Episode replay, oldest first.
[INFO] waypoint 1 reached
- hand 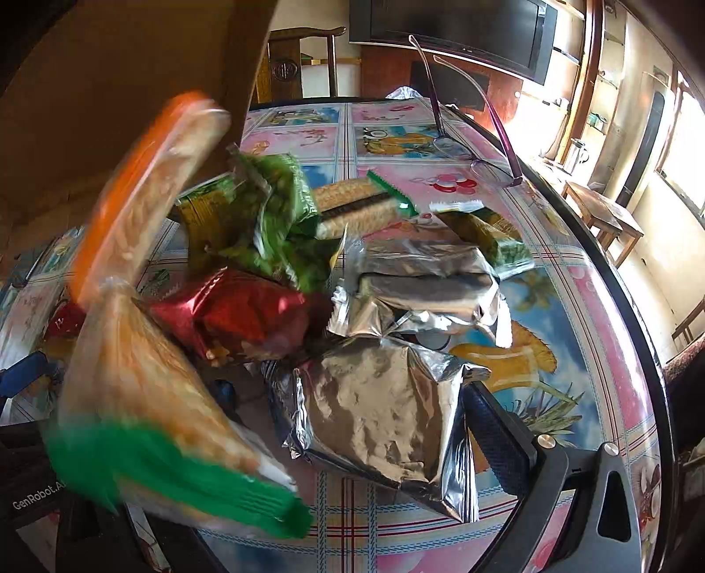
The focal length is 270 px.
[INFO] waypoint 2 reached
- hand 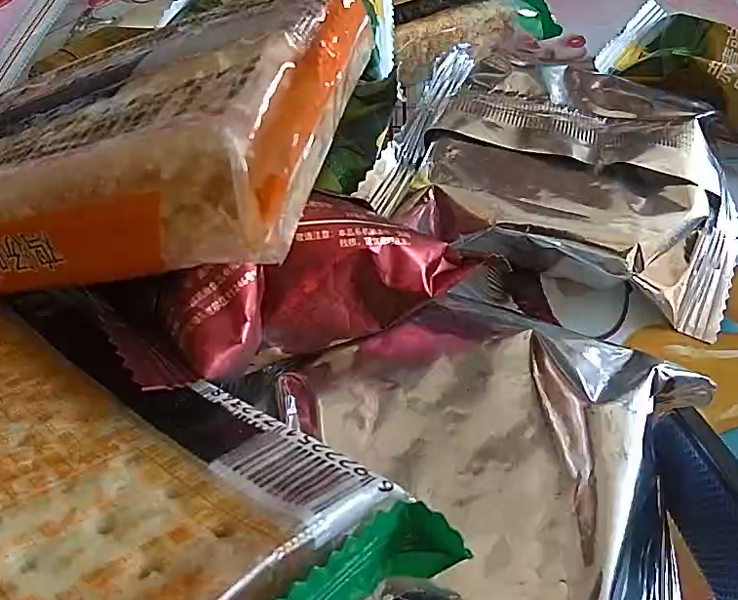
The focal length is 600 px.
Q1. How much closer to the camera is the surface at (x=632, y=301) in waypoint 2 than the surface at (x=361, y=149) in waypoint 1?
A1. 14.2 cm

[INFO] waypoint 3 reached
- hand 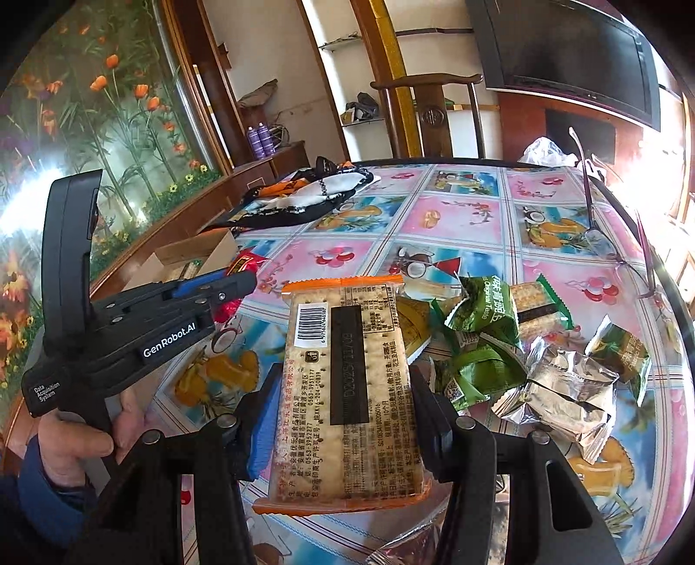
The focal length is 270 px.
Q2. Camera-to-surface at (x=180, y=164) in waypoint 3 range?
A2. Around 107.3 cm

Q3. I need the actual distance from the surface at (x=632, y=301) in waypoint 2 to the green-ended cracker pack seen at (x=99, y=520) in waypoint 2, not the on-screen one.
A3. Around 11.7 cm

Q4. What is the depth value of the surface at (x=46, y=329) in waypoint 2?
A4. Around 9.1 cm

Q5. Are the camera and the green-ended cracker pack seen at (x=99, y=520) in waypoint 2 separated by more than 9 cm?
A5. Nope

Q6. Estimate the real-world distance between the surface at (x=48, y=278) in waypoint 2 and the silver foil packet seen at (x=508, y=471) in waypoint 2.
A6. Around 7.8 cm

